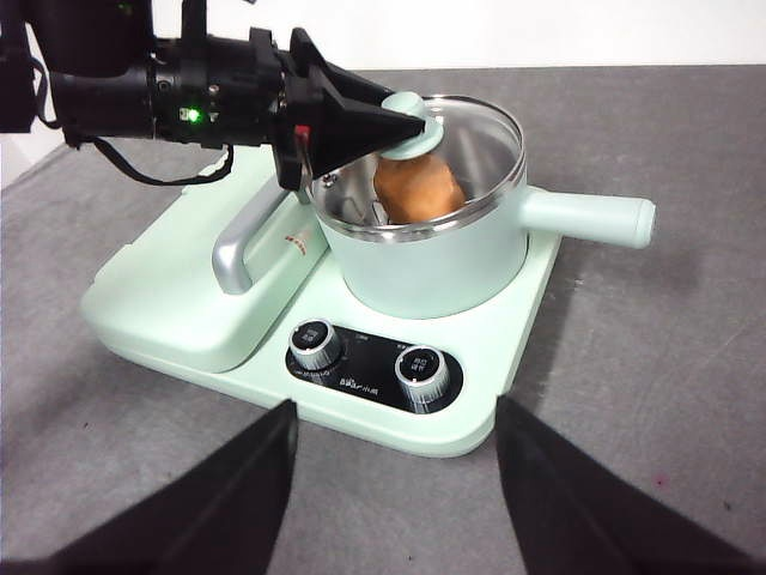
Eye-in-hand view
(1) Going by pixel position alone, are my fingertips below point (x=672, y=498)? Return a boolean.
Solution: False.
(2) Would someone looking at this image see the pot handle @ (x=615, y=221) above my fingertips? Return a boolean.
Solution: True.
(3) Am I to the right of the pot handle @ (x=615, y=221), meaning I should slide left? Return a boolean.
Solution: false
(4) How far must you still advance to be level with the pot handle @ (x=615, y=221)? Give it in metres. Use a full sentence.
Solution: Depth-wise, along the approach, the pot handle @ (x=615, y=221) lies in front of the fingers by 0.227 m.
